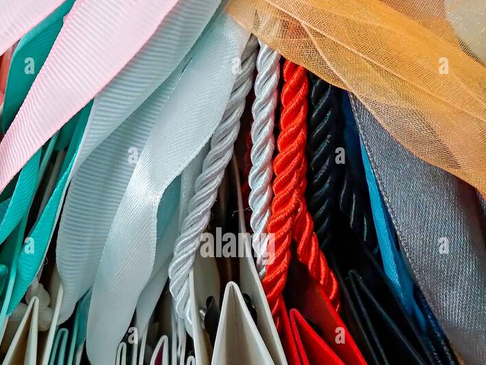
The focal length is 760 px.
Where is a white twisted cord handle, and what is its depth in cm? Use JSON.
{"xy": [210, 182], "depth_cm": 31.8}
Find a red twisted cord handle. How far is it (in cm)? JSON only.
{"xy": [286, 182], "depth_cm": 31.6}
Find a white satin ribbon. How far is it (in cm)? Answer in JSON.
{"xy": [156, 179], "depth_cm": 30.8}
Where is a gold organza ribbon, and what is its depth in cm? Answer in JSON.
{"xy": [405, 48], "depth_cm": 30.0}
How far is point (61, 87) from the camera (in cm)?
29.7
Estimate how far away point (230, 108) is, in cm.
31.3
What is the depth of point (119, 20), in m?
0.293
